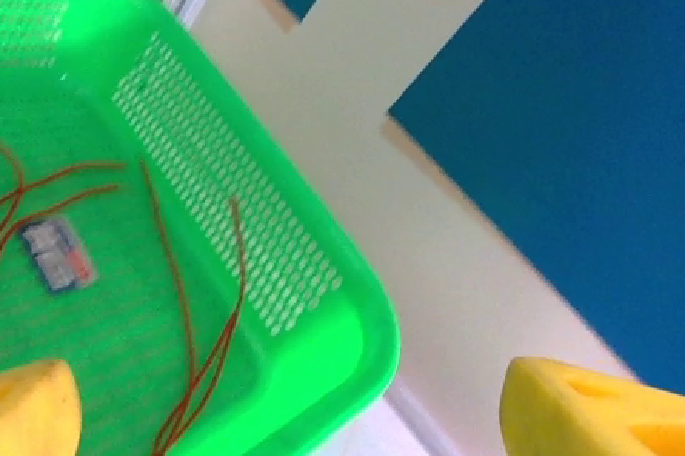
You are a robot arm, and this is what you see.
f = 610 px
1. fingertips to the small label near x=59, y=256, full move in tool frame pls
left: 14.5 cm, down: 14.9 cm, forward: 25.4 cm
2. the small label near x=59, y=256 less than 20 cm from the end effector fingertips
no
